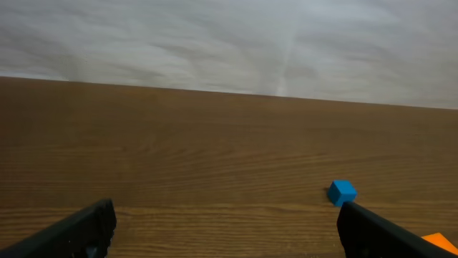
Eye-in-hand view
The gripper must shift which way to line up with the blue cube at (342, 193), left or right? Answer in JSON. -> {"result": "right"}
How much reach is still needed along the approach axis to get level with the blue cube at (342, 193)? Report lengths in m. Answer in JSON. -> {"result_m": 0.20}
